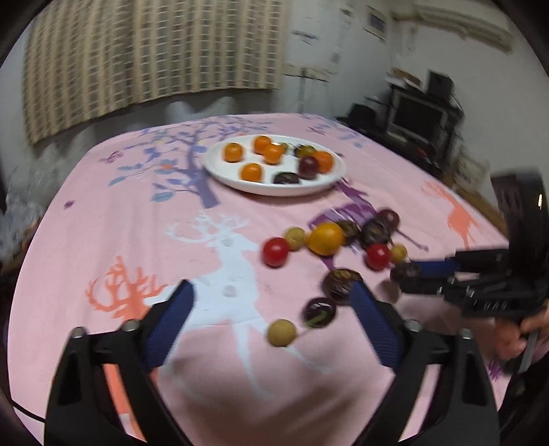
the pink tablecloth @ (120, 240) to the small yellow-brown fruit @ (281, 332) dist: 22 centimetres
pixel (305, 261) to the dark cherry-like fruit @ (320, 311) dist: 7 centimetres
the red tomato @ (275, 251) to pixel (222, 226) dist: 9 centimetres
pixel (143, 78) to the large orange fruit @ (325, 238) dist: 95 centimetres
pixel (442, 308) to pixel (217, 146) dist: 46 centimetres
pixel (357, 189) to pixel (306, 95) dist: 111 centimetres
